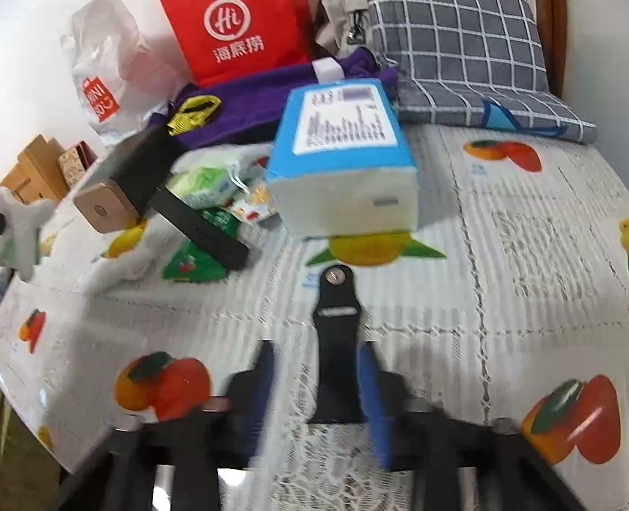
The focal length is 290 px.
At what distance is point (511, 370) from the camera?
0.392ft

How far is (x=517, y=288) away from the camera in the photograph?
14.7 centimetres

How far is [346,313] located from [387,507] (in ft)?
0.351

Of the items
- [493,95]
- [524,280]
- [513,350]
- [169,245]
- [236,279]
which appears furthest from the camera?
[493,95]

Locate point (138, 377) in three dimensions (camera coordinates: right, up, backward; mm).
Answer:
(-119, -80, -160)

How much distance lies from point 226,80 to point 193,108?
0.333ft

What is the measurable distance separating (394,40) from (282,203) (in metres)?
0.324

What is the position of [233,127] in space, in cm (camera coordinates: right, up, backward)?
(-8.9, 14.3, -29.8)

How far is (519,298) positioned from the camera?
0.469 ft

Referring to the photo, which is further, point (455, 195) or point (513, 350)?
point (455, 195)

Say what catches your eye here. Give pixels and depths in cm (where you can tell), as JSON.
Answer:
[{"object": "sock", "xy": [19, 226]}, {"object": "green packet", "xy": [194, 264], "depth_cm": 20.6}]

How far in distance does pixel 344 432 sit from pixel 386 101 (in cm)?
22.9

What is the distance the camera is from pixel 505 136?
0.818ft

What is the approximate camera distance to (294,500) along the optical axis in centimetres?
10.4

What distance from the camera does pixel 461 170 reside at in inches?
8.80

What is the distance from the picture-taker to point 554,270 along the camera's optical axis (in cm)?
14.7

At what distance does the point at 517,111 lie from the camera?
23.5cm

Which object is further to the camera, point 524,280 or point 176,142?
point 176,142
